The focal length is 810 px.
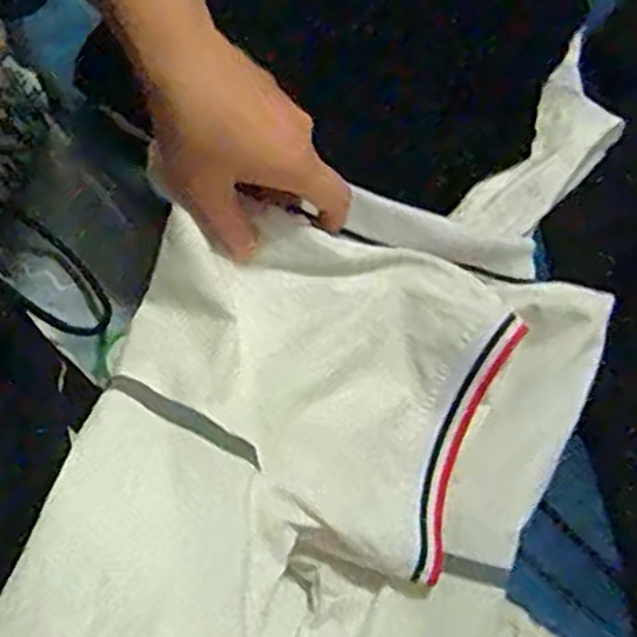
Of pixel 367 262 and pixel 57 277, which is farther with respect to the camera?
pixel 57 277

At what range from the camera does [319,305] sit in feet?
1.47

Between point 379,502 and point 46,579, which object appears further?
point 379,502

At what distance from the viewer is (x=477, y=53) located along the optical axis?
519mm

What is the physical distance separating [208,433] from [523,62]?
0.30 metres

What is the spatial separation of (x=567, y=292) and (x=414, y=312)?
0.09m

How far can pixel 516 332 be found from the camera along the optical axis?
44.5 cm

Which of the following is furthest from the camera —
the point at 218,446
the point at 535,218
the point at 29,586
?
the point at 535,218

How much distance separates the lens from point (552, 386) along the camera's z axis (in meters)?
0.45

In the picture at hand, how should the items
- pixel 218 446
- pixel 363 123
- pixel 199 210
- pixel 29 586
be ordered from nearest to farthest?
pixel 29 586
pixel 218 446
pixel 199 210
pixel 363 123

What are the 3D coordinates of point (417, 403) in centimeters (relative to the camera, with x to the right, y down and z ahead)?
(5.1, 4.5, 43.7)

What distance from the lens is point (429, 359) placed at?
440 millimetres

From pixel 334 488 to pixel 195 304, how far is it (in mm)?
119

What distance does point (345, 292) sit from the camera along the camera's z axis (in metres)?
0.45

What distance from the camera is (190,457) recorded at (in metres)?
0.39

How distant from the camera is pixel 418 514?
0.42 metres

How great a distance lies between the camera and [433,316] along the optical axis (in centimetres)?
44.1

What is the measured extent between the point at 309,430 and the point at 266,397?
2.8cm

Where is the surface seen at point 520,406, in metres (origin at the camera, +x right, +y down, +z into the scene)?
(0.108, 0.047, 0.452)

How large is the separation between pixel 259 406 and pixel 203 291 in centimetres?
6.7

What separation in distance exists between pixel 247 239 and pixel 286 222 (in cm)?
2.4

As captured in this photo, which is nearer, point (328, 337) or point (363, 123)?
point (328, 337)

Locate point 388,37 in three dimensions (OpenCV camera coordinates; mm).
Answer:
(45, -187, 541)
